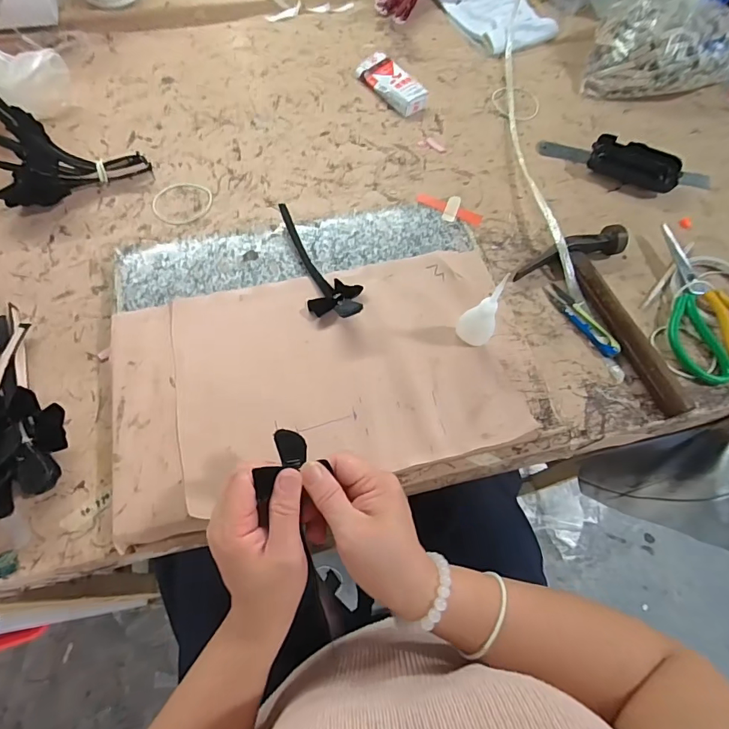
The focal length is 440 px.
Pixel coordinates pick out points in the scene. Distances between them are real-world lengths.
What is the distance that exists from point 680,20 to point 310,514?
791 mm

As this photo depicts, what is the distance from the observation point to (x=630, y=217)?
21.94 inches

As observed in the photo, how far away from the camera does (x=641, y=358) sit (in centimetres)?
45.2

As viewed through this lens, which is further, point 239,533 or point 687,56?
point 687,56

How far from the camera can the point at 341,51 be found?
65.4 centimetres

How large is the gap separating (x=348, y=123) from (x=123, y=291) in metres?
0.37

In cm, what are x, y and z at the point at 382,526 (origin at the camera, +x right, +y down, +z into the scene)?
(1.2, 10.8, 29.3)

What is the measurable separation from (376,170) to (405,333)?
0.833 ft

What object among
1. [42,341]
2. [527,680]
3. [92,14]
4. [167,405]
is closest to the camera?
[527,680]

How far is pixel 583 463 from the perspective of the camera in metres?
0.74

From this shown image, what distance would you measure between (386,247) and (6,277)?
0.42 meters

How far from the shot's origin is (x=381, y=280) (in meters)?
0.47

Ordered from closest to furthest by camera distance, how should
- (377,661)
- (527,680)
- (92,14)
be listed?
(527,680) < (377,661) < (92,14)

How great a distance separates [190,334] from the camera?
0.43 metres

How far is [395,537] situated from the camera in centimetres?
29.4

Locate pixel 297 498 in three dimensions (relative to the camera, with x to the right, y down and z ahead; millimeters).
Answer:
(-47, 93, 302)

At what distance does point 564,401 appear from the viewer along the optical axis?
1.466 ft

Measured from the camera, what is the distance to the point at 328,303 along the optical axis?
0.44 meters

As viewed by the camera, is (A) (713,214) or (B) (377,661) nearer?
(B) (377,661)

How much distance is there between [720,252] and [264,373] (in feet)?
1.85

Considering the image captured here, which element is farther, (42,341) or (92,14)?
(92,14)

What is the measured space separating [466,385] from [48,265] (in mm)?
473

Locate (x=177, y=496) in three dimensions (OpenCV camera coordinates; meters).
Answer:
(-0.157, 0.110, 0.363)
